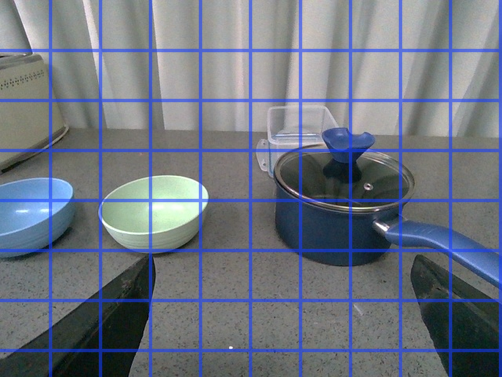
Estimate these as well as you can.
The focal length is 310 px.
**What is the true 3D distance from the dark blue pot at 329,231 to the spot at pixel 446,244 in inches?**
Around 4.4 inches

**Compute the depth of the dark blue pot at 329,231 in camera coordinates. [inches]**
Around 13.6 inches

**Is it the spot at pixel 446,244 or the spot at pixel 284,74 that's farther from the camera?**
The spot at pixel 284,74

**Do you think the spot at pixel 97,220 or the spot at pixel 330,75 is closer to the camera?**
The spot at pixel 97,220

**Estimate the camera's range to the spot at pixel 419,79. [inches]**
Around 27.8 inches

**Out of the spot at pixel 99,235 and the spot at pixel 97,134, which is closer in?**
The spot at pixel 99,235

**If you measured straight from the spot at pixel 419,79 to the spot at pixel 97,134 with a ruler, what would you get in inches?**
Around 30.3 inches

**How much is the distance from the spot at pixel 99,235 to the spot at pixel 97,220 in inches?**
Around 1.5 inches

